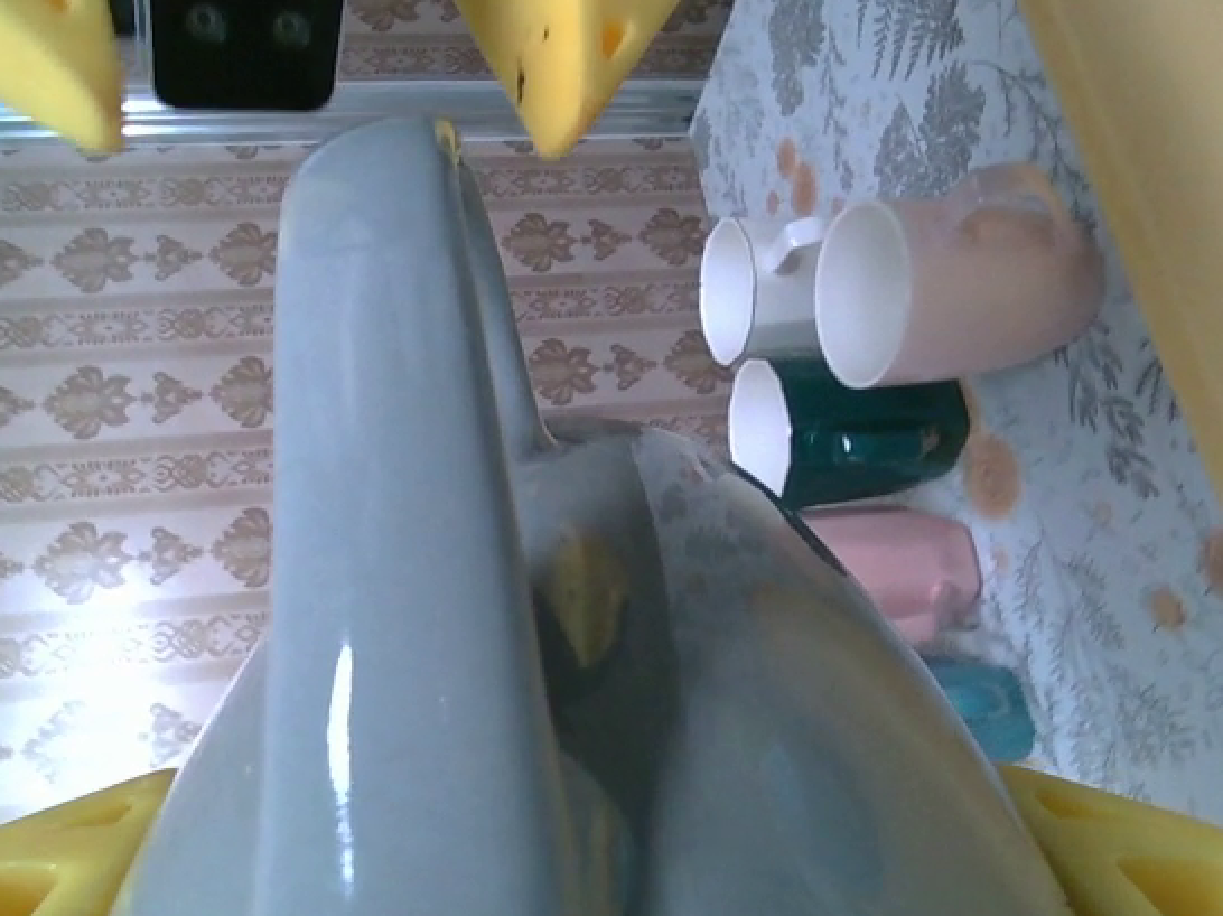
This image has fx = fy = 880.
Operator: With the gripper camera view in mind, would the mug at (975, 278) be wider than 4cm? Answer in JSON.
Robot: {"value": true}
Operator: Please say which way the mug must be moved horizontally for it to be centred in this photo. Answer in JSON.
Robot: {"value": "left"}
